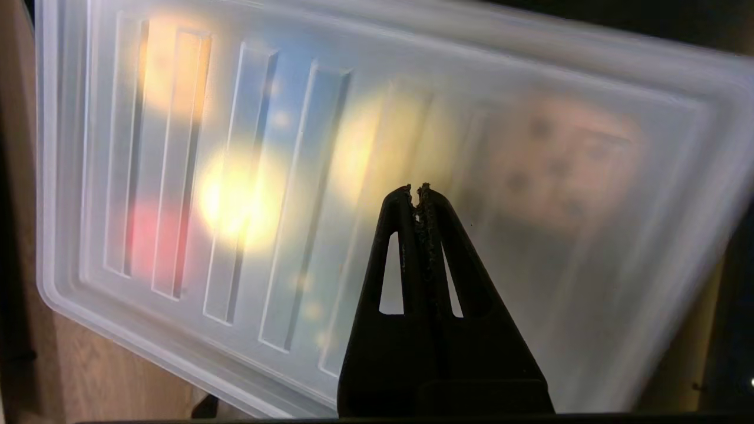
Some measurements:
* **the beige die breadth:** 4.9 cm.
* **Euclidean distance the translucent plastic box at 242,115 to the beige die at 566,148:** 12.6 cm.
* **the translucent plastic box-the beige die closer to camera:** The beige die.
